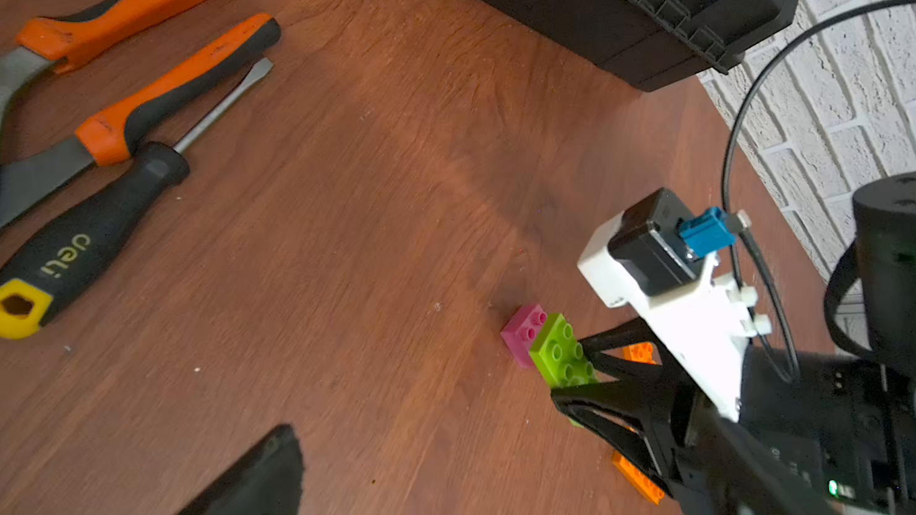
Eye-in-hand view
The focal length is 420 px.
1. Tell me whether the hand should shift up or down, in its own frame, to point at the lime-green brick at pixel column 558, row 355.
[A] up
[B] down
[B]
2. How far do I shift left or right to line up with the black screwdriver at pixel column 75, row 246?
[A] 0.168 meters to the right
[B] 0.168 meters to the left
[B]
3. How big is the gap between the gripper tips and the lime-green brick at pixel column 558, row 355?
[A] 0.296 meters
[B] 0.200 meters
[B]
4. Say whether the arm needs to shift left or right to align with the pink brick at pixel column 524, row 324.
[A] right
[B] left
[A]
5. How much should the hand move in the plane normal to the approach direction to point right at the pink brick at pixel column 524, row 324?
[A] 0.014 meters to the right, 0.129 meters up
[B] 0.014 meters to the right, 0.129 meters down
[B]
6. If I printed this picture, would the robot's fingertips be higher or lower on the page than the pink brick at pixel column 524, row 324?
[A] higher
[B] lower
[B]
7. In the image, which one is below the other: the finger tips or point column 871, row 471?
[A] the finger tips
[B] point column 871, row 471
[B]
